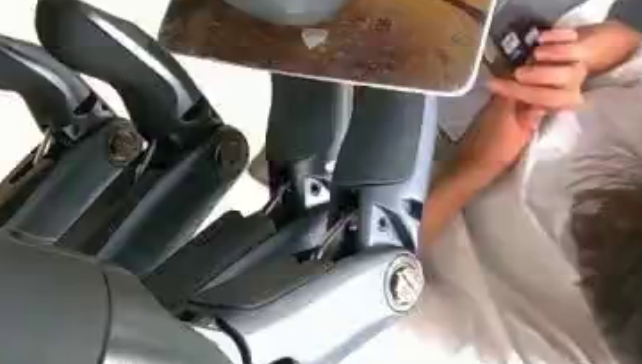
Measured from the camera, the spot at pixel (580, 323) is 66.4 centimetres away.
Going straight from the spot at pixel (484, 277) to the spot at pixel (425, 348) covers 10.7 centimetres.
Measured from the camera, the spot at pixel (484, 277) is 70.8 centimetres away.
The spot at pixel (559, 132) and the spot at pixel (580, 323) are 21.2 centimetres apart.
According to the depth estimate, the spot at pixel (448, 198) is 74.8 centimetres from the camera.
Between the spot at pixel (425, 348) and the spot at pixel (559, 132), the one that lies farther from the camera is the spot at pixel (559, 132).
